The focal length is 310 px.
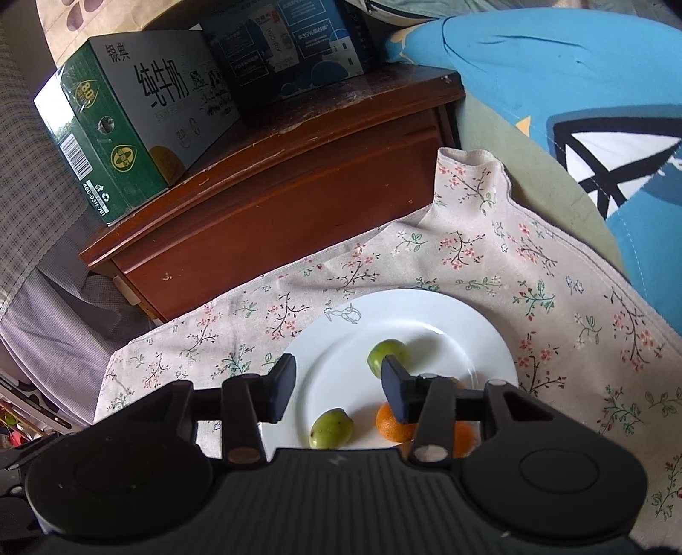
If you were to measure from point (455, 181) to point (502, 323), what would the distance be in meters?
0.141

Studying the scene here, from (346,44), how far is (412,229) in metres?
0.301

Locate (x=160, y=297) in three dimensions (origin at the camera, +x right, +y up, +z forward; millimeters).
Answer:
(-245, -15, 394)

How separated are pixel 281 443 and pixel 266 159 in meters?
0.255

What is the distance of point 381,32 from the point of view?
0.398 meters

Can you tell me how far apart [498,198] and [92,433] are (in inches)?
12.44

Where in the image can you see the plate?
(448,324)

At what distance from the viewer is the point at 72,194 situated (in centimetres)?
49.4

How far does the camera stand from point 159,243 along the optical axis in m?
0.340

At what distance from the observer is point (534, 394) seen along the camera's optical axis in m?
0.192

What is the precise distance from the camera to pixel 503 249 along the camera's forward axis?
11.33 inches

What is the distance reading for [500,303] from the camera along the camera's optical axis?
0.253 m

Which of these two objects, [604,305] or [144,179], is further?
[144,179]

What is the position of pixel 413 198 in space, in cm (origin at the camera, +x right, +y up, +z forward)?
(9.0, 10.3, 35.3)

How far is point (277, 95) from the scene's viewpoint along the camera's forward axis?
46.2cm

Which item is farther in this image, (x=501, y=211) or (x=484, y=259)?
(x=484, y=259)

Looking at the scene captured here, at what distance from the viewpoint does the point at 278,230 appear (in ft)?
1.176

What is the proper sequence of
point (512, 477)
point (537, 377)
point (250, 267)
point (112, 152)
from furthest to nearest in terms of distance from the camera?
1. point (250, 267)
2. point (112, 152)
3. point (537, 377)
4. point (512, 477)

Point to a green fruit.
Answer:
[384,347]
